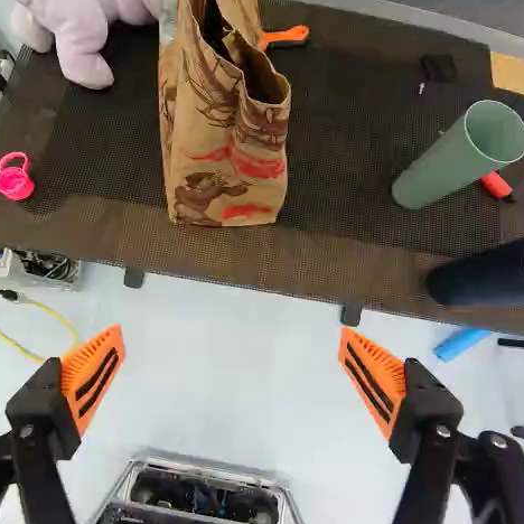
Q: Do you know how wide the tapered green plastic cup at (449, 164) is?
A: Somewhere near 8.2cm.
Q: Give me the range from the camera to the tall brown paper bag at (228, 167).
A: About 27.0cm.
